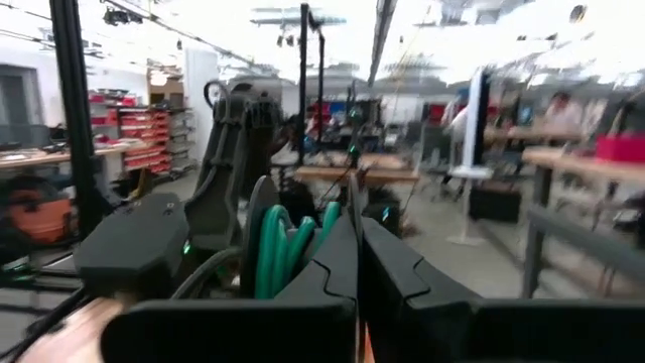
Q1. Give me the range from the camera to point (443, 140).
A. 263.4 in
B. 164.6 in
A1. B.

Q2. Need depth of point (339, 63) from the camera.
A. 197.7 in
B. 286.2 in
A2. A.

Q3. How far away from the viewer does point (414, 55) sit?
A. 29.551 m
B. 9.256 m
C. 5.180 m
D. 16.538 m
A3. C.

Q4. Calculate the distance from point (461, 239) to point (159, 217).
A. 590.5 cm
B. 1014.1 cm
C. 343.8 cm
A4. C.

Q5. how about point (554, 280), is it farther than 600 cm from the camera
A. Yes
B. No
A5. B.

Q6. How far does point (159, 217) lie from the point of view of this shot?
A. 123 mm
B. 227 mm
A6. B.

